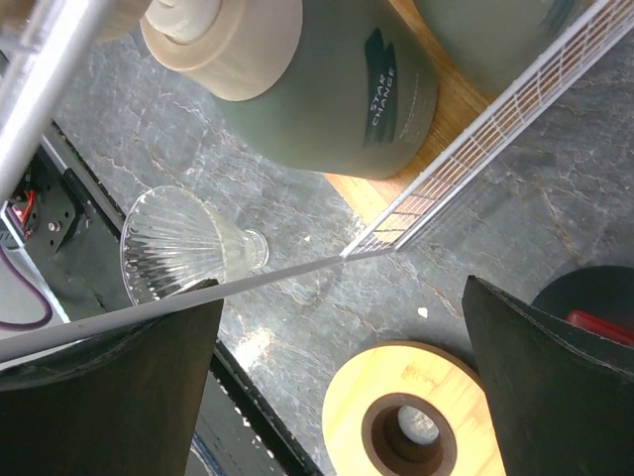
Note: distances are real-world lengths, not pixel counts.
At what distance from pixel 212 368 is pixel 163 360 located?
0.940ft

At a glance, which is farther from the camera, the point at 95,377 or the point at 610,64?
the point at 610,64

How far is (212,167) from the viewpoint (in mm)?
357

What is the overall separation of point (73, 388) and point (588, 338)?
9.9 centimetres

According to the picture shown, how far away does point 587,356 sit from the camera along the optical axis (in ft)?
0.247

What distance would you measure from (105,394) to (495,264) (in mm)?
225

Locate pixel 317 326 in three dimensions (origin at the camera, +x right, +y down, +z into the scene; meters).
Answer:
(0.001, 0.066, 0.317)

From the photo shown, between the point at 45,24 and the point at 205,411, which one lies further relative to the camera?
the point at 205,411

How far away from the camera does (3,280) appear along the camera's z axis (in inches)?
20.87

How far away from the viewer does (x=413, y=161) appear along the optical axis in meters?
0.260

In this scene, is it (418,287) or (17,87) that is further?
(418,287)

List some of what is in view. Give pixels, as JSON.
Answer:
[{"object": "ring", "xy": [409, 416]}, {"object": "cone", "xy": [176, 248]}]

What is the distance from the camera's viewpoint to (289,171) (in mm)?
321

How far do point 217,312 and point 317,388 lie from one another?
196mm

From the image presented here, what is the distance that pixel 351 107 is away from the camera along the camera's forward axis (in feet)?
0.562

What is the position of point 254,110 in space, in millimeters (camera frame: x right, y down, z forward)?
(-22, -45, 152)

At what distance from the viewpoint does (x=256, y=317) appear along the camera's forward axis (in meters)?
0.346

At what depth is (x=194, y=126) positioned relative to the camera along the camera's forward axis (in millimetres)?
364
